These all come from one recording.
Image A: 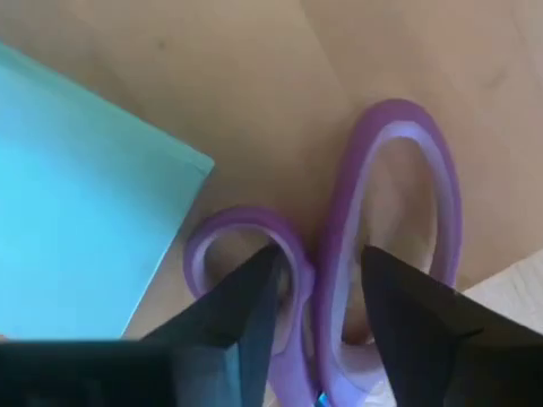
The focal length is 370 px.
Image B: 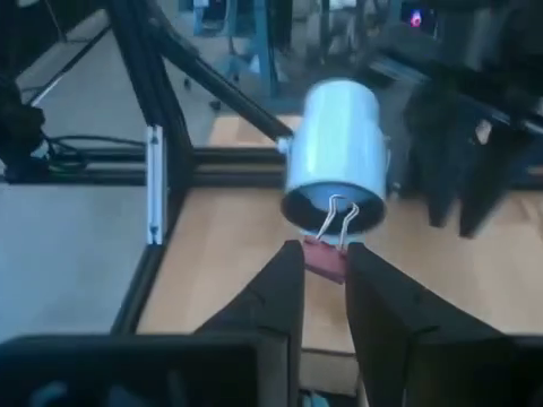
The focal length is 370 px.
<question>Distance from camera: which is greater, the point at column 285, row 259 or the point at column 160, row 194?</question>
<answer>The point at column 160, row 194</answer>
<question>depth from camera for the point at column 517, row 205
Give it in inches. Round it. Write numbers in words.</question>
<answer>Nineteen inches</answer>
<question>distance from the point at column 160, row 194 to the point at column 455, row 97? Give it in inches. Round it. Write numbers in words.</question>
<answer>Fifteen inches</answer>
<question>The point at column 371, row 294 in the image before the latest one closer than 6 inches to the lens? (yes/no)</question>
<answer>Yes</answer>
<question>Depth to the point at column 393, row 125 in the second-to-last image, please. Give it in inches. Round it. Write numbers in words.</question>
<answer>Four inches</answer>
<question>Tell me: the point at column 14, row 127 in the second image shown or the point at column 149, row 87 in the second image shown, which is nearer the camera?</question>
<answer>The point at column 149, row 87 in the second image shown</answer>
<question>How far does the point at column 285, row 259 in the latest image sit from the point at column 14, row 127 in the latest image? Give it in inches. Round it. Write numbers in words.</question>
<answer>Twenty-three inches</answer>
